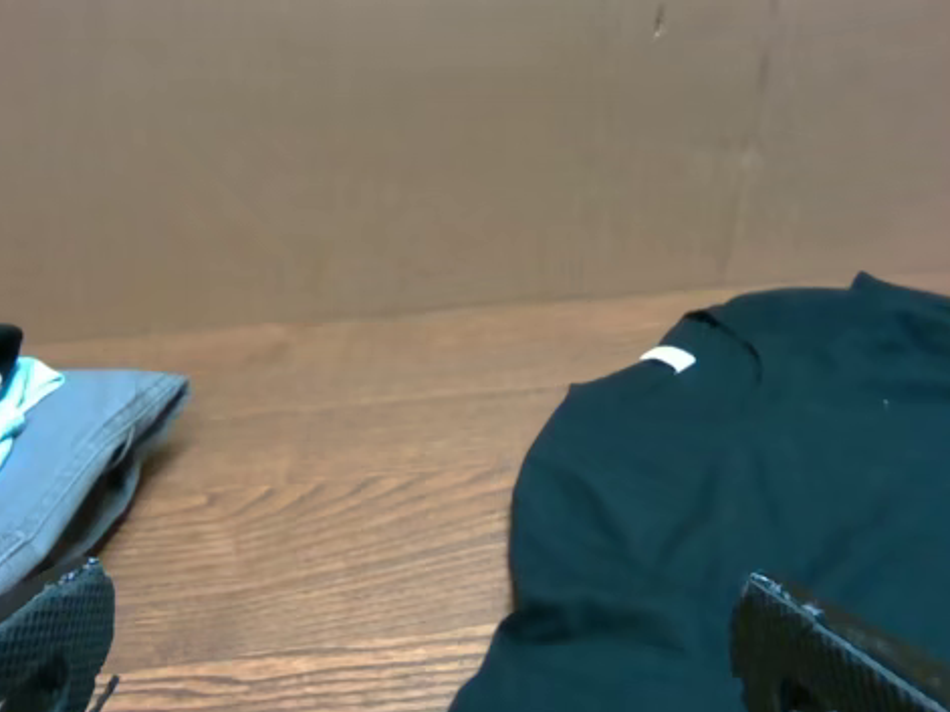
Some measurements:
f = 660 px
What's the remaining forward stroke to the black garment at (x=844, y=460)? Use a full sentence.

The gripper's remaining advance to be level with the black garment at (x=844, y=460) is 262 mm.

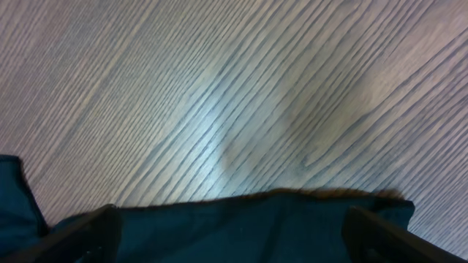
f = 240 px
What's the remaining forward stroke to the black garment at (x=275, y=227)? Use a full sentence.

The gripper's remaining advance to be level with the black garment at (x=275, y=227) is 98 mm.

